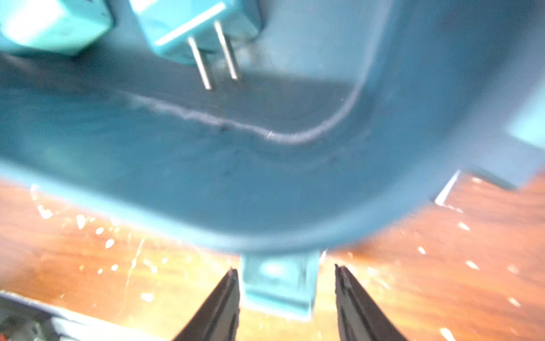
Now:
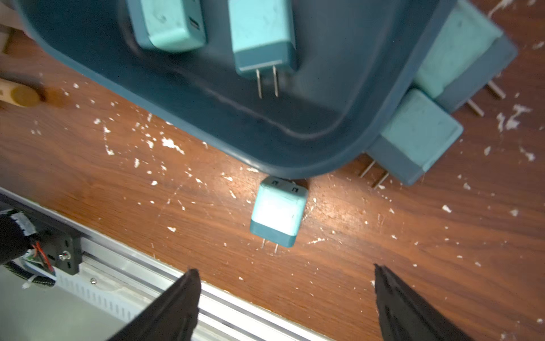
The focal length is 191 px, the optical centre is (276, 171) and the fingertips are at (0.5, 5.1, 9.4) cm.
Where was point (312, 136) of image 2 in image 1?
[311, 134]
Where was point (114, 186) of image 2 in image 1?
[64, 255]
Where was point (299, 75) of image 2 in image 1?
[270, 37]
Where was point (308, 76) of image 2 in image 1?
[285, 34]
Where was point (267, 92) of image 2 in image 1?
[222, 78]
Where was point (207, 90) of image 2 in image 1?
[137, 99]
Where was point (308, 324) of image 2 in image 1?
out of view
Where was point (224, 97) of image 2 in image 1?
[164, 104]
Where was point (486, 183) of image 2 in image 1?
out of view
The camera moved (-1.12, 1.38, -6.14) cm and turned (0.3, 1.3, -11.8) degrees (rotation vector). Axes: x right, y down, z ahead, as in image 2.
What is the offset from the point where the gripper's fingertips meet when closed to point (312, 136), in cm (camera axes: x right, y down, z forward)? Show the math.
Match in image 1: (311, 134)
Lens distortion: small
Corrected for the turn = (311, 134) rotated by (-0.3, -1.3, 11.8) degrees = (313, 143)
Shift in y = 143 - 136 = 7 px, too small to triangulate
Depth: about 15.4 cm
Right of the camera: about 2.9 cm
Down from the camera: about -2.6 cm
From the fingertips = (right, down, depth) - fingertips = (2.9, -2.6, 15.4) - (0.5, 5.1, 9.4) = (2.4, -7.7, 6.0) cm
Is that point where the fingertips would close? no
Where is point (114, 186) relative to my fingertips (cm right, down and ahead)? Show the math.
Match in image 1: (64, 255)
Lens distortion: small
Corrected for the turn = (64, 255) rotated by (-0.3, -1.3, 11.8) degrees = (40, 212)
Shift in x = 40 - 114 = -74 px
Pixels from centre = 40 - 276 = -236 px
Depth = (focal length * move right - pixels from centre * move ahead) / shift = (191 * (-1.12) - (-236) * (-6.14)) / (-74) = (-213.92 - 1449.04) / (-74) = -1662.96 / (-74) = 22.5 cm
Right of the camera = (x - centre x) * depth / focal length = (114 - 276) * 22.5 / 191 = -19.1 cm
Down from the camera = (y - centre y) * depth / focal length = (186 - 171) * 22.5 / 191 = 1.8 cm
From the fingertips = (right, down, depth) - fingertips = (-19.1, 1.8, 22.5) - (0.5, 5.1, 9.4) = (-19.6, -3.3, 13.1) cm
Is that point where the fingertips would close? no
